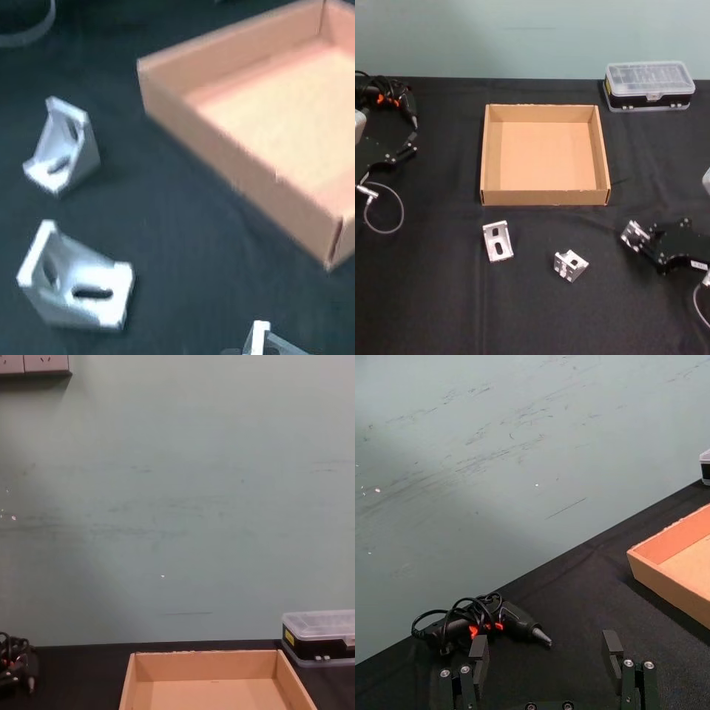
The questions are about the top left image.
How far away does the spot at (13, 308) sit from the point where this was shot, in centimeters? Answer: 22.8 centimeters.
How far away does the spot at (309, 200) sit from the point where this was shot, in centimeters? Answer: 21.6 centimeters.
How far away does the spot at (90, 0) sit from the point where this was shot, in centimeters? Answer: 52.0 centimeters.
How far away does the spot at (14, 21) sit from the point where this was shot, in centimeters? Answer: 48.4 centimeters.
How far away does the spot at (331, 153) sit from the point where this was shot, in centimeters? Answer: 29.8 centimeters.
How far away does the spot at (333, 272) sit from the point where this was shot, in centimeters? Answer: 22.7 centimeters.
